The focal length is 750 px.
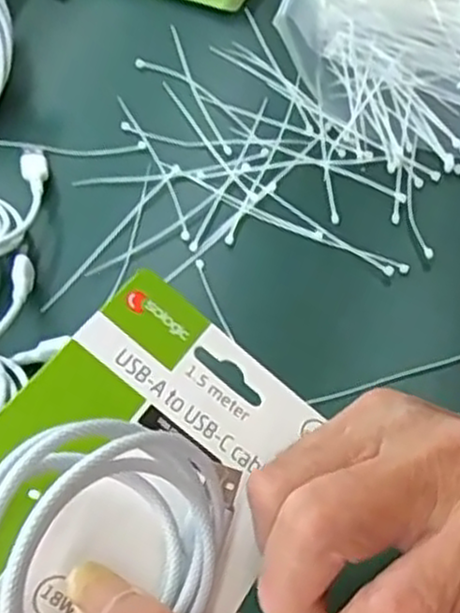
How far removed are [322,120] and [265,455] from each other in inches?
10.32

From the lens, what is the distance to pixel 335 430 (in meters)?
0.232

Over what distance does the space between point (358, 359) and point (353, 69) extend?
0.195 meters

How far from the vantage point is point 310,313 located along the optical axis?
16.17 inches

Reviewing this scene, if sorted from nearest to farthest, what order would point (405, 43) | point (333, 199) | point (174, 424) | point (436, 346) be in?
1. point (174, 424)
2. point (436, 346)
3. point (333, 199)
4. point (405, 43)

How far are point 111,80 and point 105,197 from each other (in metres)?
0.093

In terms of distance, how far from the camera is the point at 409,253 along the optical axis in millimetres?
422

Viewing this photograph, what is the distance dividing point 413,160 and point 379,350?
0.123 meters

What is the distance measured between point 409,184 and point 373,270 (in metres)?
0.061

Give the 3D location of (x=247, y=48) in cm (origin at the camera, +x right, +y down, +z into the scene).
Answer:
(1.4, -15.7, 51.5)

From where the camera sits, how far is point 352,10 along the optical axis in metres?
0.494

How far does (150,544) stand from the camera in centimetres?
24.1

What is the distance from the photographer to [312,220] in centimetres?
44.1

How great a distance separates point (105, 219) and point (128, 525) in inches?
10.17

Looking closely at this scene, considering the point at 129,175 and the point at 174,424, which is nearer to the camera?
the point at 174,424

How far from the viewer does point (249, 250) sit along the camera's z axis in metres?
0.437

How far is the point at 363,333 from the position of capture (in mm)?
401

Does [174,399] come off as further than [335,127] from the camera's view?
No

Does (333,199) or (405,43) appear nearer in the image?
(333,199)

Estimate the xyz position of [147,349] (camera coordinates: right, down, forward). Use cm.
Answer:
(-2.9, 1.7, 27.7)

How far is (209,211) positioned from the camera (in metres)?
0.453

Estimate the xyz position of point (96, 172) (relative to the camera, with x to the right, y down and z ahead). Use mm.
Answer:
(-76, -75, 481)

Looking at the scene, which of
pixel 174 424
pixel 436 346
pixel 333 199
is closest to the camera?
pixel 174 424
